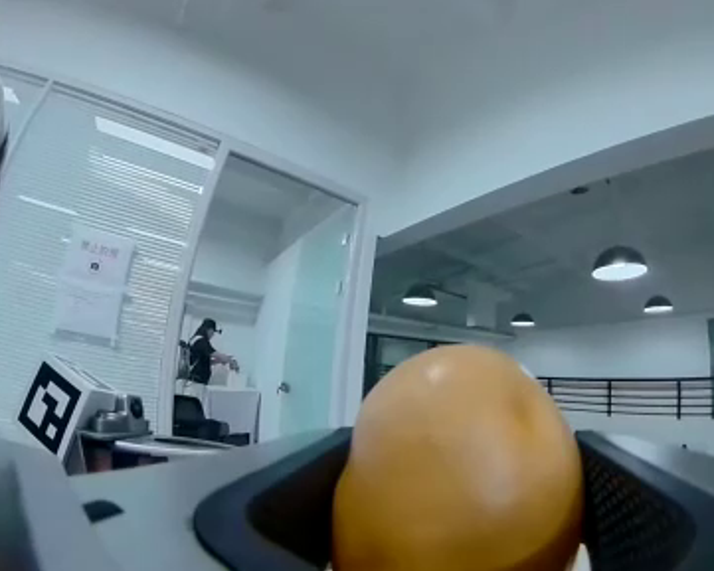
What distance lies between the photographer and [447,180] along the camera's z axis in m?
1.612

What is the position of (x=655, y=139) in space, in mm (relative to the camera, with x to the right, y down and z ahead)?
(1007, -559, 643)

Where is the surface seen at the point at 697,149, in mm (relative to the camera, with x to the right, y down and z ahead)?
(1176, -541, 562)

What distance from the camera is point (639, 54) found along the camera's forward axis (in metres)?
0.689

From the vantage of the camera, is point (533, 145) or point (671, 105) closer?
point (671, 105)

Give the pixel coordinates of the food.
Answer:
(457, 502)

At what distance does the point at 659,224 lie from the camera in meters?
2.752

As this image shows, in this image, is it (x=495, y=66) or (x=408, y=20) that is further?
(x=408, y=20)

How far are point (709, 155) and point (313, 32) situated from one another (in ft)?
13.106

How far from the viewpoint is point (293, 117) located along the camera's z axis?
195.5 centimetres

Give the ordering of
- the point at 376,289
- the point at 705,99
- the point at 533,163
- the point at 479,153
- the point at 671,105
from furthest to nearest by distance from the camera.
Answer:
1. the point at 376,289
2. the point at 479,153
3. the point at 533,163
4. the point at 671,105
5. the point at 705,99

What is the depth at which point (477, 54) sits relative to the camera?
1.697 metres

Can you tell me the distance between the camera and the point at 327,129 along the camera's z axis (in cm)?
204.7

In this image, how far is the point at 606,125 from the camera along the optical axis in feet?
2.642

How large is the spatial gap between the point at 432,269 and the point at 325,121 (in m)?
4.077

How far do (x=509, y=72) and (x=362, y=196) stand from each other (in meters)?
1.234

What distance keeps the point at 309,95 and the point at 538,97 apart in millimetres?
1561

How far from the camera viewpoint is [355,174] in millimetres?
2079
